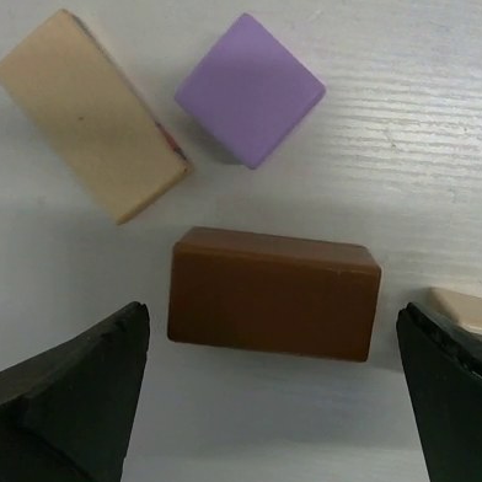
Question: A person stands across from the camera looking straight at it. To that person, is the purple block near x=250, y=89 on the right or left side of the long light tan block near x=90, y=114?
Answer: Left

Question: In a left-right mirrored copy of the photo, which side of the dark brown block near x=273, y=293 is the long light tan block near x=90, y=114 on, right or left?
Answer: Right

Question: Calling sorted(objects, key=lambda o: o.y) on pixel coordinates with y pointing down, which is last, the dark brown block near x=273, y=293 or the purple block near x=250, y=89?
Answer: The dark brown block

